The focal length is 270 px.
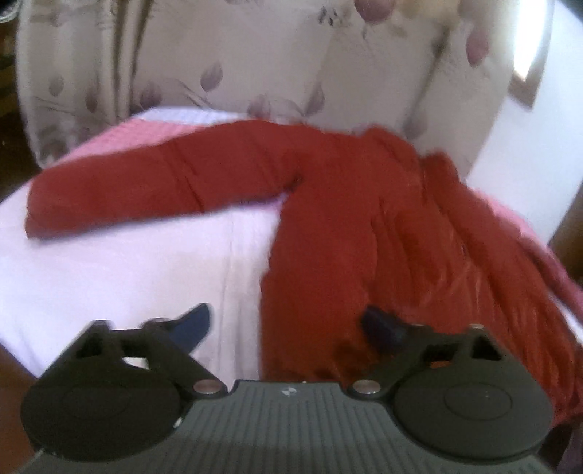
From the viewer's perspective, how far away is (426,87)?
492 mm

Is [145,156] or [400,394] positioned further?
[145,156]

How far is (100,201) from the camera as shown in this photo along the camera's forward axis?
0.730 feet

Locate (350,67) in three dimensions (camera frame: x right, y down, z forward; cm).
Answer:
(13.3, -38.7, 48.2)

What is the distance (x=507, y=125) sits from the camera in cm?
51.5

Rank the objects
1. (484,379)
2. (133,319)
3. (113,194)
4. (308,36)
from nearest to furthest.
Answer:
(484,379)
(133,319)
(113,194)
(308,36)

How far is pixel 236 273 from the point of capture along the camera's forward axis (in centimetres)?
24.6

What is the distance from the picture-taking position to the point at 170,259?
0.772 ft

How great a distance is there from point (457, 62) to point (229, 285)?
0.64 meters

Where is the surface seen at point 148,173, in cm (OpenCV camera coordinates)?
(-14.9, -7.9, 25.5)

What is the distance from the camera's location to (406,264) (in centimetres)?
25.3

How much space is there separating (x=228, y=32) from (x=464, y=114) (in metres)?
0.59

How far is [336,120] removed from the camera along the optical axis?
0.59m

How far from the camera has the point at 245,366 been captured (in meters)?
0.18

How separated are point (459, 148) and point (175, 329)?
2.479ft

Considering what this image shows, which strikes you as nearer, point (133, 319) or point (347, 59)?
point (133, 319)

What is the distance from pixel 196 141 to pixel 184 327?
10.05 inches

